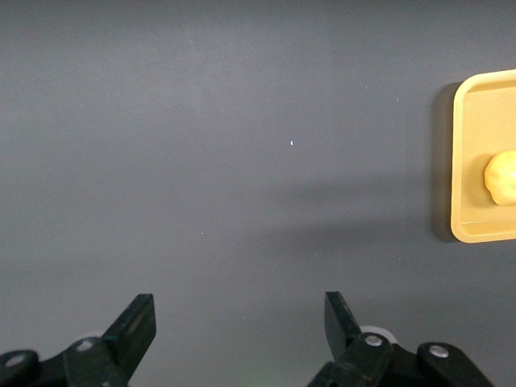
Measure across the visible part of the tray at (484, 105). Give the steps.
Actual size ≈ 26.3 cm
Opposite edges: (483, 74), (483, 241)
Size in the image = 241 - 74 = 167 px
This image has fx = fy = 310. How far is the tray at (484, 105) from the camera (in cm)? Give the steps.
Depth = focal length × actual size / size in the image = 310 × 26.3 / 167 = 48.8 cm
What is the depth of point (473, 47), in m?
0.464
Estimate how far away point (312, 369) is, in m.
0.611
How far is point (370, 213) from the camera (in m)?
0.532
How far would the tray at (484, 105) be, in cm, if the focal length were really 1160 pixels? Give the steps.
Depth = focal length × actual size / size in the image = 1160 × 26.3 / 167 = 182.7 cm
